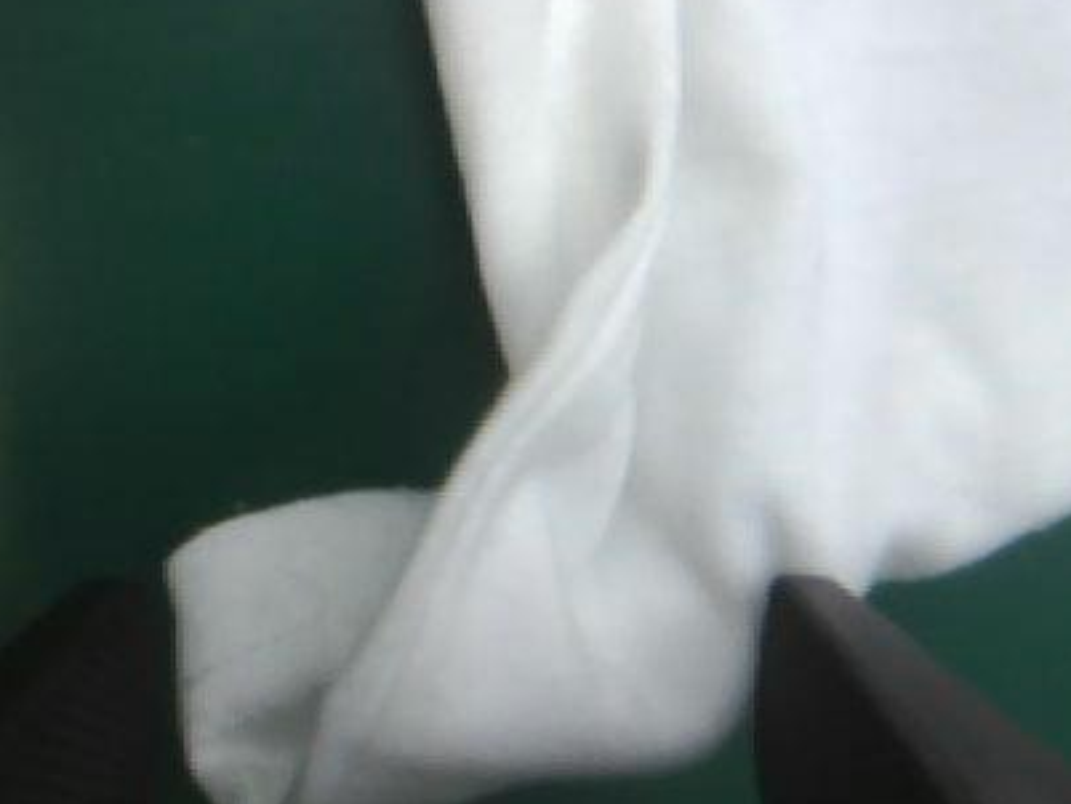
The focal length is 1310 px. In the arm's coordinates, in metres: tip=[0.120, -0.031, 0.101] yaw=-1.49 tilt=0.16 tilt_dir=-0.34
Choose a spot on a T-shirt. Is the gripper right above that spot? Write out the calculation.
T-shirt: pixel (491, 661)
Going straight down, the gripper lands at: (473, 671)
Offset right in the image ≈ 0.001 m
Offset up in the image ≈ 0.004 m
Image right, in the arm's axes = (cos(yaw), sin(yaw)) = (cos(-1.49), sin(-1.49)) = (0.081, -0.997)
Image up, in the arm's axes = (-sin(yaw), cos(yaw)) = (0.997, 0.081)
Move = offset right × image right + offset up × image up = 0.001 × (0.081, -0.997) + 0.004 × (0.997, 0.081) = (0.004, -0.001) m
Goal = tip + move = (0.120, -0.031) + (0.004, -0.001) = (0.124, -0.032) m
Length of the move = √(0.004² + (-0.001)²) = 0.004 m
Lined up (within 0.02 m)? 0.004 < 0.02, so yes
